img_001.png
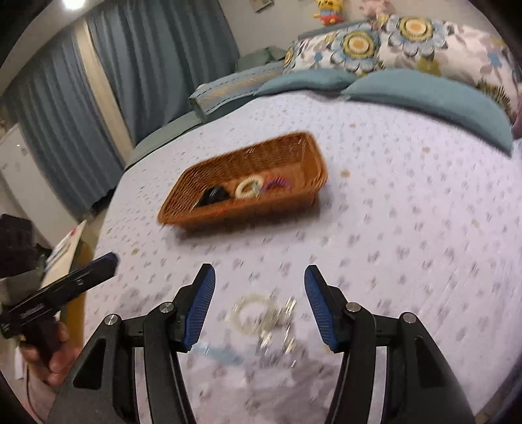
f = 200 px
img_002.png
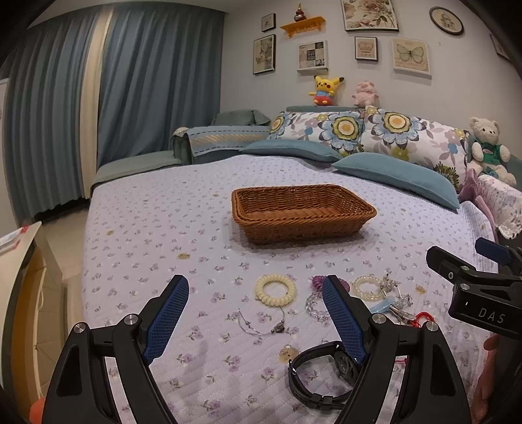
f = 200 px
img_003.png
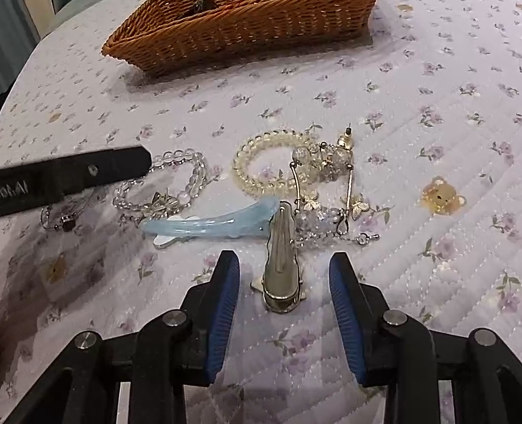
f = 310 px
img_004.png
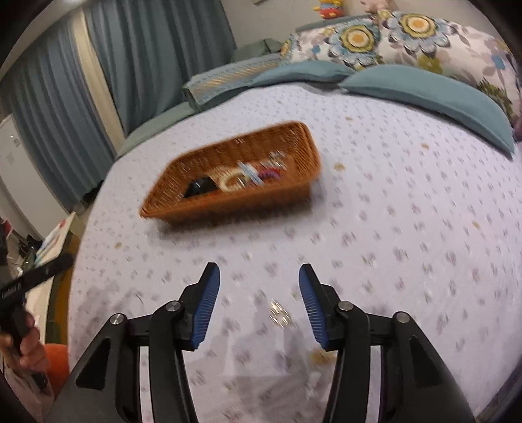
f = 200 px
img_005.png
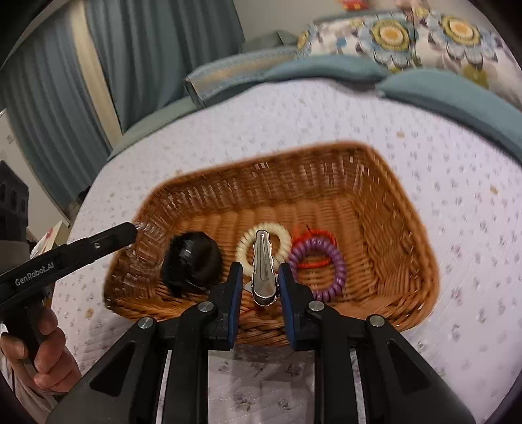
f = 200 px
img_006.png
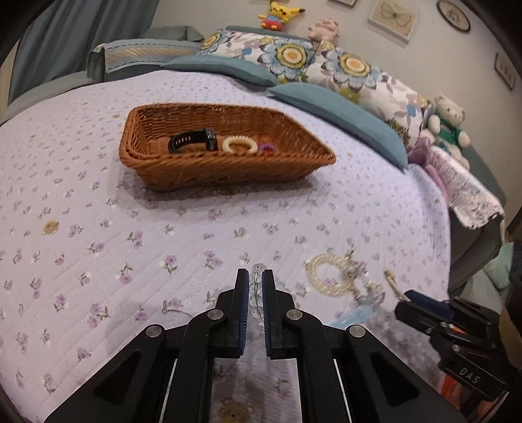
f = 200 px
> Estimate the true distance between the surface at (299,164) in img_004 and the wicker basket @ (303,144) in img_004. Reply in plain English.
About 4 centimeters apart.
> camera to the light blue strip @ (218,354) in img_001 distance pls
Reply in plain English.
I'd say 17 centimeters.
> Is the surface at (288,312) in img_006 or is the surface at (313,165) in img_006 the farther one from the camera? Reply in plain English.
Farther: the surface at (313,165) in img_006
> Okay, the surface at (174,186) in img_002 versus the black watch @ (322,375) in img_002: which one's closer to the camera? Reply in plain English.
Looks like the black watch @ (322,375) in img_002.
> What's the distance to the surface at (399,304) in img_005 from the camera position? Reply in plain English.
Close to 9 centimeters.
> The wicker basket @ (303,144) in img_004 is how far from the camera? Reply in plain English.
The depth is 28 centimeters.
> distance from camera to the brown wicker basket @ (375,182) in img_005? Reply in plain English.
Depth: 16 centimeters.
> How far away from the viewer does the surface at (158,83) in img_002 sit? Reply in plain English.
The surface at (158,83) in img_002 sits about 171 centimeters away.
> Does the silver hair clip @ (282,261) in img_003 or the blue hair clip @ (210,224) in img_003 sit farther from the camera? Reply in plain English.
Farther: the blue hair clip
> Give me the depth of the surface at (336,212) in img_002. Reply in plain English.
Roughly 48 centimeters from the viewpoint.
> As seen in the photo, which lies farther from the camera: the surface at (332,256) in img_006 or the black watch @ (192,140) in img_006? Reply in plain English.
That's the black watch @ (192,140) in img_006.
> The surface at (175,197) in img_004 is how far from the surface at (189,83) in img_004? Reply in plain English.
I get 104 centimeters.
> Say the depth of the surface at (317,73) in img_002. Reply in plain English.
127 centimeters.
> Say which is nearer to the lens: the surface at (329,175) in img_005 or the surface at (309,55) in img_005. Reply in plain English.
Looks like the surface at (329,175) in img_005.
